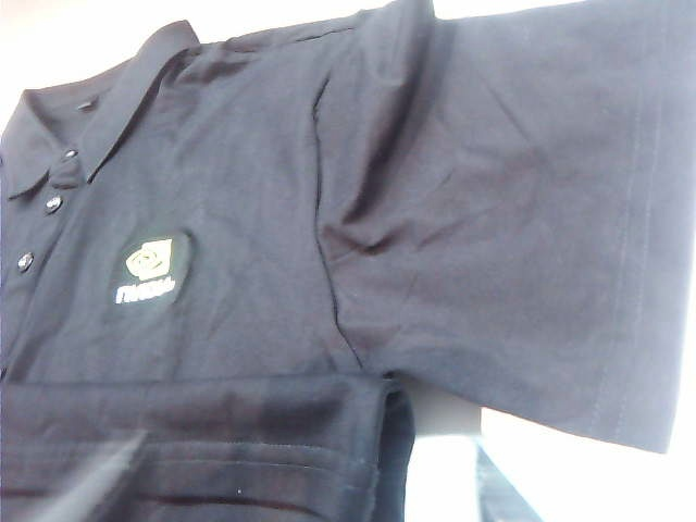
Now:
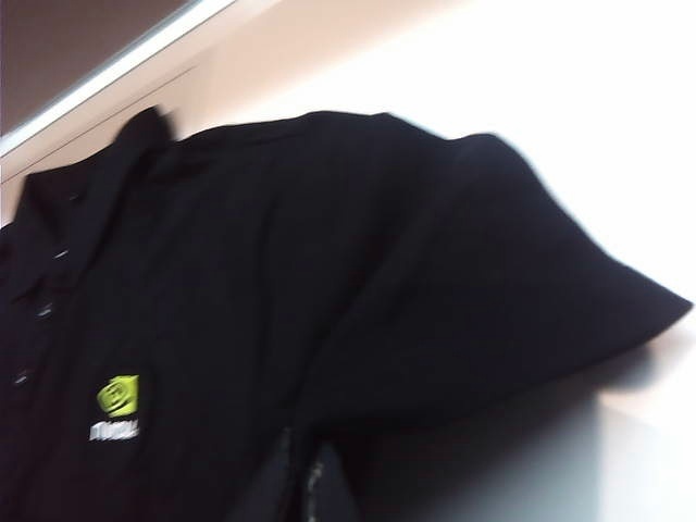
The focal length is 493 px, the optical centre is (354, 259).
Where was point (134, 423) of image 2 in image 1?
[167, 282]
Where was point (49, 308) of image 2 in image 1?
[57, 199]
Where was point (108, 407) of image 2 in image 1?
[137, 270]
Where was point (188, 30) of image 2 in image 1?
out of view
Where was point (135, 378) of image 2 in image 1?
[168, 242]
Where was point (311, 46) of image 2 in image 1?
out of view
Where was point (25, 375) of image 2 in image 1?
[29, 259]
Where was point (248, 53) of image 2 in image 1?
out of view
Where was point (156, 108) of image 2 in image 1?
[181, 26]
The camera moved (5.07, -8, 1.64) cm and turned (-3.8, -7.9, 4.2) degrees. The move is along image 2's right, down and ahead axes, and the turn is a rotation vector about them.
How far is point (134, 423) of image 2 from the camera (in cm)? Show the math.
Match in image 1: (167, 282)
Lens distortion: small
Corrected for the turn = (167, 282) rotated by (3.8, 7.9, -4.2) degrees = (242, 260)
Parallax in y = 260 - 423 = -163 px
Pixels from centre = 260 - 259 = 1 px
Depth = (focal length · move down - pixels from centre · move ahead) / parallax = (493 · (-8) - 1 · 1.64) / (-163) = (-3944 - 1.64) / (-163) = -3945.64 / (-163) = 24.2 cm
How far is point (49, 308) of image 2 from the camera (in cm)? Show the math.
Match in image 1: (57, 199)
Lens distortion: small
Corrected for the turn = (57, 199) rotated by (3.8, 7.9, -4.2) degrees = (137, 189)
Parallax in y = 189 - 308 = -119 px
Pixels from centre = 189 - 259 = -70 px
Depth = (focal length · move down - pixels from centre · move ahead) / parallax = (493 · (-8) - (-70) · 1.64) / (-119) = (-3944 - (-114.8)) / (-119) = -3829.2 / (-119) = 32.2 cm
